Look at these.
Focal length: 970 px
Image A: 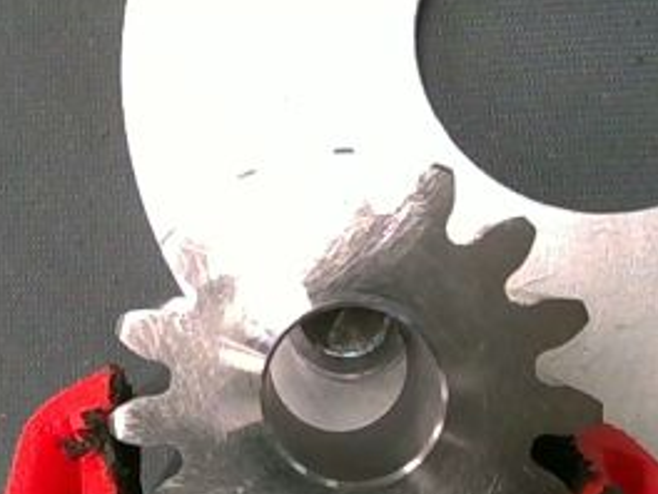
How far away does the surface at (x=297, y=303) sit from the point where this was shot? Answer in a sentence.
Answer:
The surface at (x=297, y=303) appears at a camera distance of 3 inches.
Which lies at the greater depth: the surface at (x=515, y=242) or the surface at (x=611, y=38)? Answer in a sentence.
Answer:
Of the pair the surface at (x=515, y=242) and the surface at (x=611, y=38), the one farther out is the surface at (x=611, y=38).
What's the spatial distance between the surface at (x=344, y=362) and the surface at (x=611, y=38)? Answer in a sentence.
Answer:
The segment joining the surface at (x=344, y=362) and the surface at (x=611, y=38) has a length of 3 inches.
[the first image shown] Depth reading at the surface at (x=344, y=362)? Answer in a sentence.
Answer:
Measured from the camera, the surface at (x=344, y=362) is 3 inches away.
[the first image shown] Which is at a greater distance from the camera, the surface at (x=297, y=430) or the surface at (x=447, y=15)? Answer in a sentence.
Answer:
Of the surface at (x=297, y=430) and the surface at (x=447, y=15), the more remote from the camera is the surface at (x=447, y=15).
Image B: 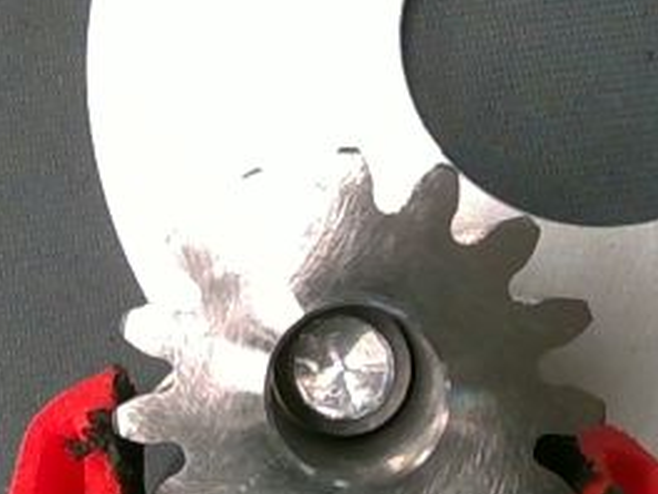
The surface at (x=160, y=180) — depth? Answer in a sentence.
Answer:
The distance from the camera to the surface at (x=160, y=180) is 5 inches.
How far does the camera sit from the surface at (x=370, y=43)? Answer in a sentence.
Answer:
Looking through the camera, the surface at (x=370, y=43) is about 5 inches away.
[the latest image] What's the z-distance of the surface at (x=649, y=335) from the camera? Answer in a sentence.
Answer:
From the lens, the surface at (x=649, y=335) is about 5 inches away.
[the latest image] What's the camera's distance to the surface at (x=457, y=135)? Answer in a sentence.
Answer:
Looking through the camera, the surface at (x=457, y=135) is about 5 inches away.
